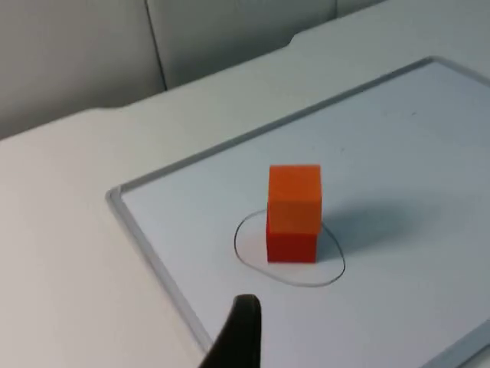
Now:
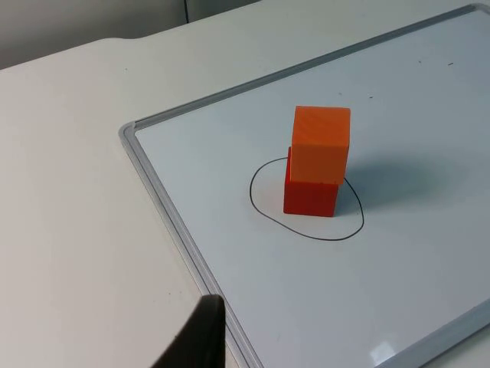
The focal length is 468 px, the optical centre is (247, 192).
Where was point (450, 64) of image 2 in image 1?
[414, 113]
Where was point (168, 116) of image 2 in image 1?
[152, 178]
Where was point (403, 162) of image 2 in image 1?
[377, 207]
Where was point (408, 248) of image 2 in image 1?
[388, 289]
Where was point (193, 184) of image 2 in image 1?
[179, 241]
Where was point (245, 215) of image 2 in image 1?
[231, 268]
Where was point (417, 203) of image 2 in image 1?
[393, 245]
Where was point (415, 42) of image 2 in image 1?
[380, 95]
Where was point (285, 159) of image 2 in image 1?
[265, 212]
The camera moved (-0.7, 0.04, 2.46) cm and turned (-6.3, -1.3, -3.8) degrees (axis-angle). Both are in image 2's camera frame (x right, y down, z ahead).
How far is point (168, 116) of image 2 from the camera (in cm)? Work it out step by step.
Same point in image 1: (152, 178)
Lens distortion: small
Corrected for the turn = (152, 178) rotated by (6.3, 1.3, 3.8) degrees = (165, 120)
Shift in y = 120 − 116 = 4 px, too small to triangulate
Depth by eye ≈ 58.7 cm
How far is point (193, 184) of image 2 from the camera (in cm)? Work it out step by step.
Same point in image 1: (179, 241)
Lens distortion: small
Corrected for the turn = (179, 241) rotated by (6.3, 1.3, 3.8) degrees = (189, 185)
Shift in x = 189 − 193 = -4 px, too small to triangulate
Depth by eye ≈ 51.2 cm
